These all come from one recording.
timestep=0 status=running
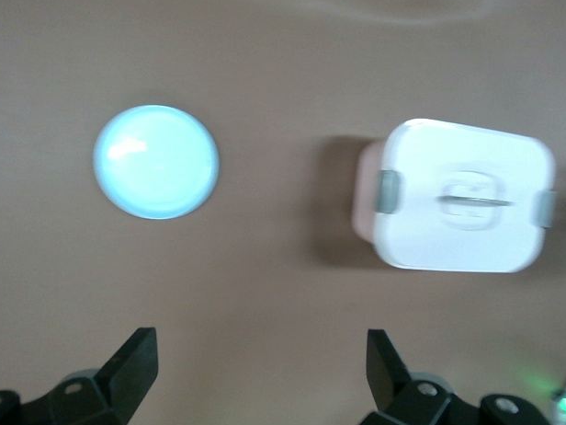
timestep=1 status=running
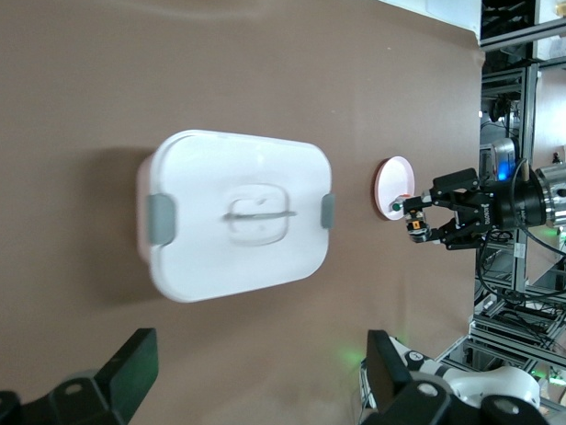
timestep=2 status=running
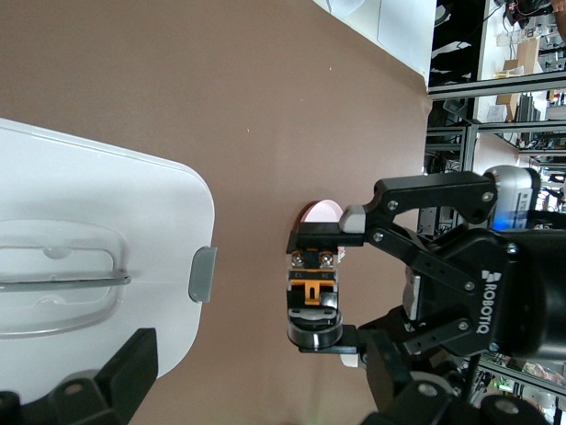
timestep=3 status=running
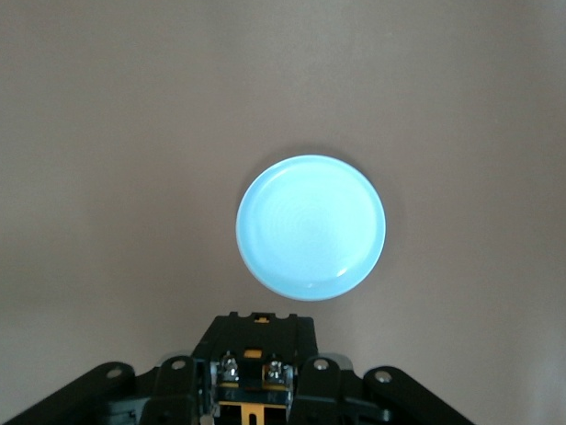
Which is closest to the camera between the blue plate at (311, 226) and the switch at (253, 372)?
The switch is in front.
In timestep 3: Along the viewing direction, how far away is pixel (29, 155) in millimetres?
That's 474 millimeters.
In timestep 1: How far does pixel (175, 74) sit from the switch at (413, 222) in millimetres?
Close to 464 millimeters.
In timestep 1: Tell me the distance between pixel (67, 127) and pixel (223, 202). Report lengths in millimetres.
That's roughly 253 millimeters.
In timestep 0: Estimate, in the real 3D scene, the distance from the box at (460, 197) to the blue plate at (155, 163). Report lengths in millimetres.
It comes to 507 millimeters.
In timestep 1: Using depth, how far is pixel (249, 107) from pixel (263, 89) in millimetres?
51 millimeters
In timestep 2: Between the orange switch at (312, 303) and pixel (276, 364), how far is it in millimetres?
About 628 millimeters, straight-line.
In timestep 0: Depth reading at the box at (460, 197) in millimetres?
Around 578 millimeters.
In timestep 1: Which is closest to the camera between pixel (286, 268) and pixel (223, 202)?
Pixel (223, 202) sits closer.
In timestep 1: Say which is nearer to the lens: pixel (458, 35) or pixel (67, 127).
It's pixel (67, 127).
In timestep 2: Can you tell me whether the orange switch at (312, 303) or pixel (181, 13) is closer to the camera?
That's the orange switch at (312, 303).
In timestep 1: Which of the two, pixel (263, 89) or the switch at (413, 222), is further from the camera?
Pixel (263, 89), I'd say.
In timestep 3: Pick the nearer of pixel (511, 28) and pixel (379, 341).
It's pixel (511, 28).
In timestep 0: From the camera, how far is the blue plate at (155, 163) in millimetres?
597 millimeters, roughly.
